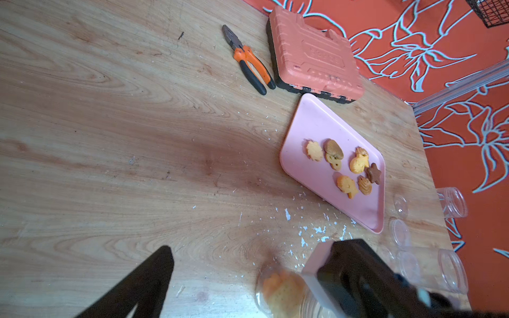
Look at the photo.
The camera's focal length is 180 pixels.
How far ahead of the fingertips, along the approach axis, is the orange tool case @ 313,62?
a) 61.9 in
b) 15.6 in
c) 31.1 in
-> b
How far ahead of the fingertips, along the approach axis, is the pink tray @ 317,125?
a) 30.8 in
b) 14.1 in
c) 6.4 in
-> b
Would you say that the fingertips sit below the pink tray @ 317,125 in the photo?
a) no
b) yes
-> b
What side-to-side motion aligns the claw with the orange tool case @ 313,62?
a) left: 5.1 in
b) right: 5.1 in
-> b
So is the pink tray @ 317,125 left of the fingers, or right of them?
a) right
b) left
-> a
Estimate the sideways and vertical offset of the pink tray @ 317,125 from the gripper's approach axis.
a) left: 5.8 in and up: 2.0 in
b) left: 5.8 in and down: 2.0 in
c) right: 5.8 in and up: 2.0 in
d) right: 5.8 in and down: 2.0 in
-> d
